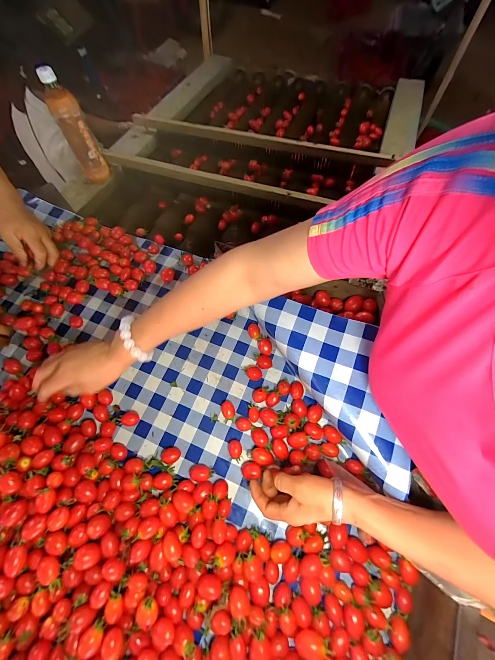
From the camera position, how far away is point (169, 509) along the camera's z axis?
38.8cm

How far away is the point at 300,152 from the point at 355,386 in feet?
2.17

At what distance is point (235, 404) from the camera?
0.47 meters

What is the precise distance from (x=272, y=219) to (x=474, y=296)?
564 millimetres

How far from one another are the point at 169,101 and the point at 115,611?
137.9cm

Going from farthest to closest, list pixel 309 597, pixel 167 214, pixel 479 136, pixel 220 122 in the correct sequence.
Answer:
pixel 220 122 > pixel 167 214 > pixel 309 597 > pixel 479 136

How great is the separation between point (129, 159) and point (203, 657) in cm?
98.1

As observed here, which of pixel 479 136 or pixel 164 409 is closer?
pixel 479 136

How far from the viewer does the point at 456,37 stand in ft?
5.35

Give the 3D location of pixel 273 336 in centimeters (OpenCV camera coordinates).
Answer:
(4.1, 1.0, 43.4)

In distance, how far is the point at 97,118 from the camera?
1.43 metres

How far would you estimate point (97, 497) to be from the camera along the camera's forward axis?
0.41m

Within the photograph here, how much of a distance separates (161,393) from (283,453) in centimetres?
23.3

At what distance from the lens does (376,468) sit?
0.34m

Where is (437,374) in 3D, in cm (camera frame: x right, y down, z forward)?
(16.5, 3.9, 23.3)

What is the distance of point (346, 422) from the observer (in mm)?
363

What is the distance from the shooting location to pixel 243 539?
15.29 inches

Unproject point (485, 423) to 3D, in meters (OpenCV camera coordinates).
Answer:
(0.184, 0.072, 0.209)

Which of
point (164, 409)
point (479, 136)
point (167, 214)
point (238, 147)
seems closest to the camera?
point (479, 136)

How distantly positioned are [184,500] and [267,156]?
0.84m

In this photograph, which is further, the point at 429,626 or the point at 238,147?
the point at 238,147

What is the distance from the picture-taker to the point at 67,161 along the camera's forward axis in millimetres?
1221

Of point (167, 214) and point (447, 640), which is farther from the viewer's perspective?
point (167, 214)
